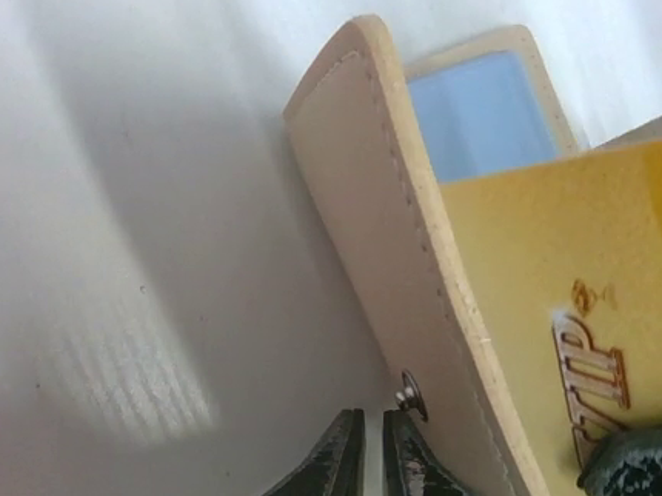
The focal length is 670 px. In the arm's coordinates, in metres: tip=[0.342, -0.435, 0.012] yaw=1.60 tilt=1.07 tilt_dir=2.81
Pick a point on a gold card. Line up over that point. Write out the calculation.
Gold card: pixel (628, 242)
Where the gripper would land: (369, 423)
Gap right in the picture ~ -0.004 m
Gap up in the picture ~ 0.026 m
Picture right, in the arm's axes = (cos(yaw), sin(yaw)) = (cos(1.60), sin(1.60)) = (-0.029, 1.000)
Picture up, in the arm's axes = (-sin(yaw), cos(yaw)) = (-1.000, -0.029)
Move = gap right * picture right + gap up * picture up = -0.004 * (-0.029, 1.000) + 0.026 * (-1.000, -0.029) = (-0.026, -0.005) m
New position = tip + move = (0.342, -0.435) + (-0.026, -0.005) = (0.316, -0.440) m
Length of the move = sqrt((-0.026)**2 + (-0.005)**2) = 0.026 m
Lined up before moving (within 0.02 m)? 0.026 >= 0.02, so no
